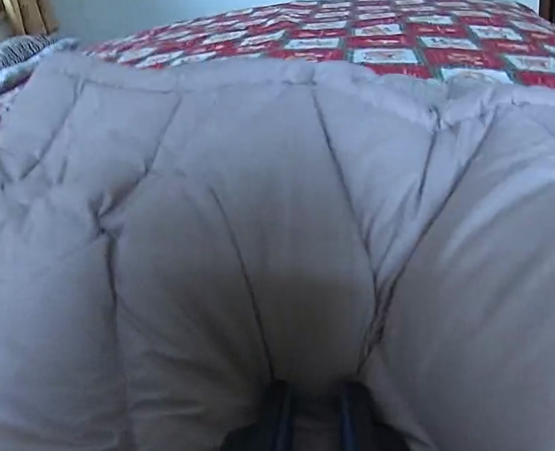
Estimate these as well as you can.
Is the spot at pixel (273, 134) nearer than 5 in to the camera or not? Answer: no
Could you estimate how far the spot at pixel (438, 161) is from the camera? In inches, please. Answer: 5.8
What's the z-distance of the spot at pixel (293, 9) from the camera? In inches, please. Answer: 40.5
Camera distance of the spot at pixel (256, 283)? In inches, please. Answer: 5.2
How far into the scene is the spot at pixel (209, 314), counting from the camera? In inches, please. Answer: 4.9
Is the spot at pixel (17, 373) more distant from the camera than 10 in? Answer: no
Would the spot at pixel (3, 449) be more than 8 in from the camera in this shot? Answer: no
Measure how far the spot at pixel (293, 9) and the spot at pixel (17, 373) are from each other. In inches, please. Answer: 43.9
